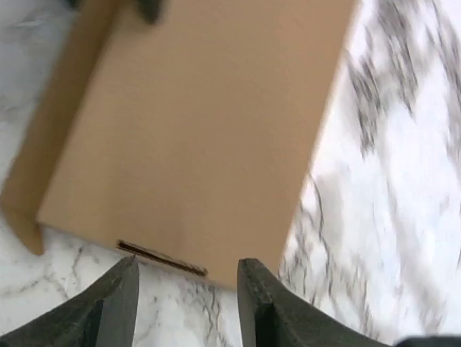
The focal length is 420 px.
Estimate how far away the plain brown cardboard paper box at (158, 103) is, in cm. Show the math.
Real span ≈ 15.1 cm
Edges: (53, 73), (312, 148)
Span in the image = √((312 − 53)² + (148 − 73)²) = 270 px
Depth = focal length × real span / span in the image = 420 × 15.1 / 270 = 23.5 cm
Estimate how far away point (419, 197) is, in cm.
31.3
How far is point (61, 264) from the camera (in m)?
0.232
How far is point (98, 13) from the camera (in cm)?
23.1
